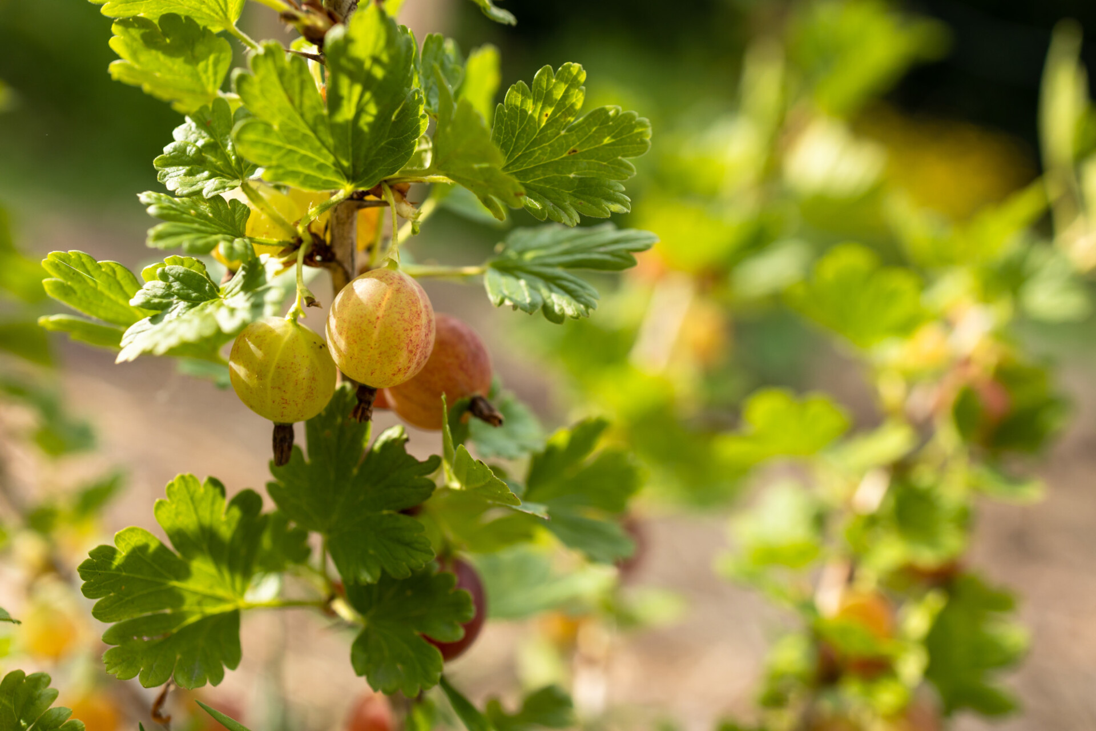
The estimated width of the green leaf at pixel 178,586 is 0.04 m.
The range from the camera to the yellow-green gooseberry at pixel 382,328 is 0.16 m.
